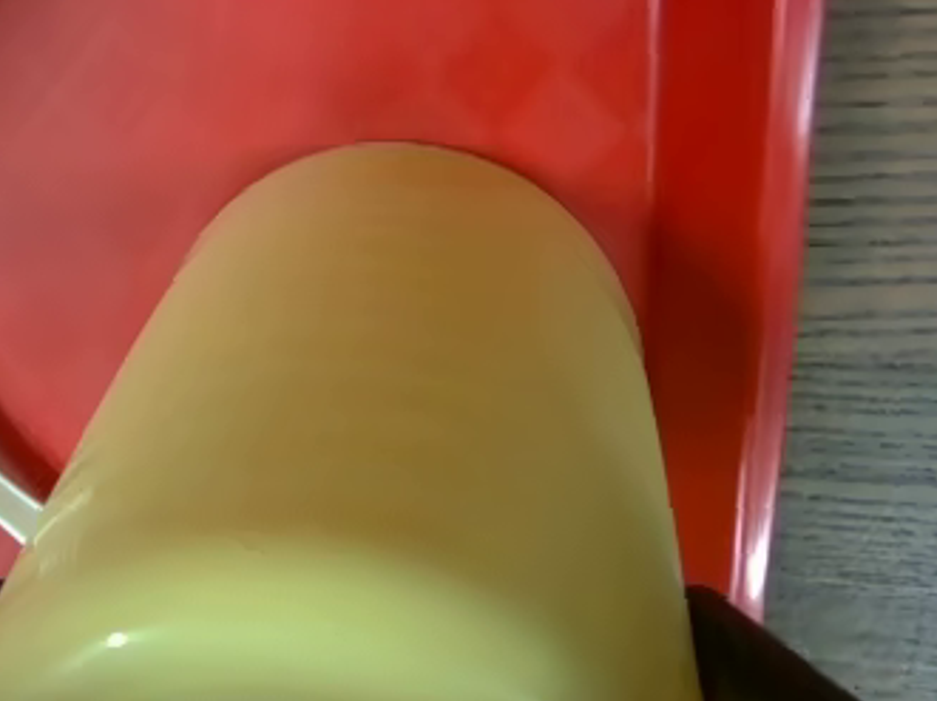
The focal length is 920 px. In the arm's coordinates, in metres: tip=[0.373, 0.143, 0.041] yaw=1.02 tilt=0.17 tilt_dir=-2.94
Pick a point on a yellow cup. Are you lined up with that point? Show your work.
Yellow cup: at (356, 464)
Spot straight below the gripper: (386, 421)
Offset right in the image: about 0.003 m
Offset up in the image: about 0.028 m (measured parallel to the ground, though from here the point appears below the landing spot)
Image right, in the arm's axes = (cos(yaw), sin(yaw)) = (cos(1.02), sin(1.02)) = (0.523, 0.852)
Image up, in the arm's axes = (-sin(yaw), cos(yaw)) = (-0.852, 0.523)
Move = offset right * image right + offset up * image up = 0.003 * (0.523, 0.852) + 0.028 * (-0.852, 0.523) = (-0.022, 0.017) m
Target = tip + move = (0.373, 0.143) + (-0.022, 0.017) = (0.351, 0.160) m
Length of the move = sqrt((-0.022)^2 + 0.017^2) = 0.028 m
Lined up (within 0.02 m)? 0.028 >= 0.02, so no
